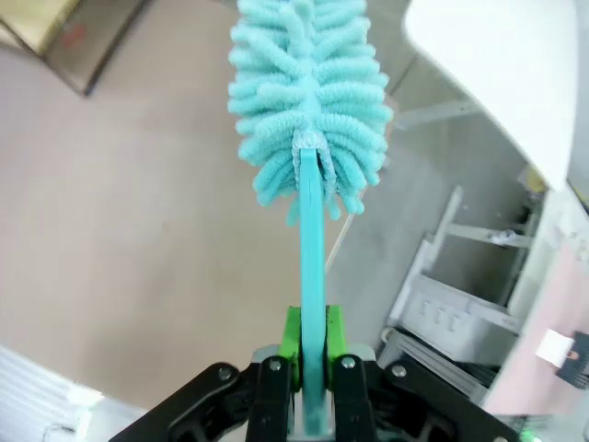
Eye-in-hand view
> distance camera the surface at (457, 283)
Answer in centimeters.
168.6 centimeters
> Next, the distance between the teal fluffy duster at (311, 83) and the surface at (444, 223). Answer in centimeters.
160.2 centimeters
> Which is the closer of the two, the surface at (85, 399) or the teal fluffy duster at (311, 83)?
The teal fluffy duster at (311, 83)
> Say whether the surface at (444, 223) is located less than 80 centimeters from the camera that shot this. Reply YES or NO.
NO
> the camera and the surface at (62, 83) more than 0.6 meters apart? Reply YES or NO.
NO
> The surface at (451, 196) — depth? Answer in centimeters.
157.3 centimeters
